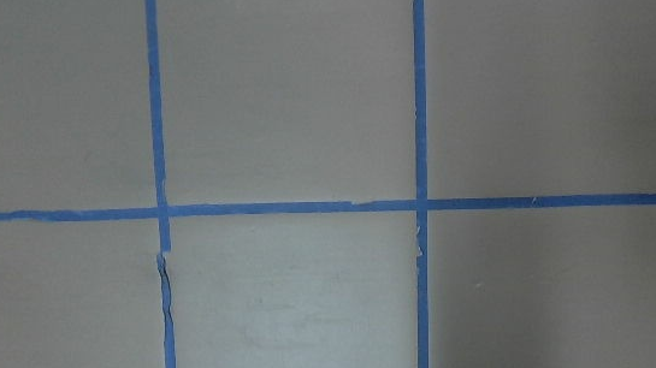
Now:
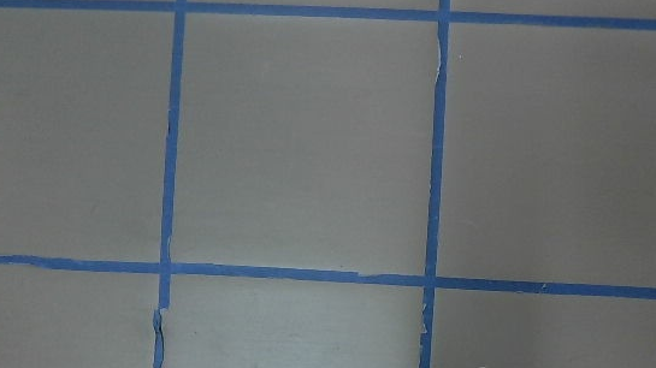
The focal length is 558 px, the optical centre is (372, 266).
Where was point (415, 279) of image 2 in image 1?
[408, 203]
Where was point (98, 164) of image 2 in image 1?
[85, 114]
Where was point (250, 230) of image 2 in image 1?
[242, 168]
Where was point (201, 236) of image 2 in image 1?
[194, 178]
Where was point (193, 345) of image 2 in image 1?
[197, 285]
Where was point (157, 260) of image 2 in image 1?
[154, 204]
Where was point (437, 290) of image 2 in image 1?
[430, 212]
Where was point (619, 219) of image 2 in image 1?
[606, 127]
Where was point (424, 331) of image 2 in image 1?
[419, 253]
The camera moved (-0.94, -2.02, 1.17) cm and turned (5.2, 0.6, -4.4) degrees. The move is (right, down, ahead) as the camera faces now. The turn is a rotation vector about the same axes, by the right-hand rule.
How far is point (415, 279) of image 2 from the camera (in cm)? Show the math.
Same point in image 1: (408, 203)
Lens distortion: small
Without the rotation = (408, 203) rotated by (-5.2, -0.6, 4.4) degrees = (405, 257)
Disparity in y = 257 - 279 = -22 px
Pixels from centre = 257 - 266 = -9 px
Depth = (focal length · move down - pixels from centre · move ahead) / disparity = (558 · (-2.02) - (-9) · 1.17) / (-22) = (-1127.16 - (-10.53)) / (-22) = -1116.63 / (-22) = 50.8 cm
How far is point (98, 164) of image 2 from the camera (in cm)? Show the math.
Same point in image 1: (85, 114)
Lens distortion: small
Without the rotation = (85, 114) rotated by (-5.2, -0.6, 4.4) degrees = (94, 145)
Disparity in y = 145 - 164 = -19 px
Pixels from centre = 145 - 266 = -121 px
Depth = (focal length · move down - pixels from centre · move ahead) / disparity = (558 · (-2.02) - (-121) · 1.17) / (-19) = (-1127.16 - (-141.57)) / (-19) = -985.59 / (-19) = 51.9 cm
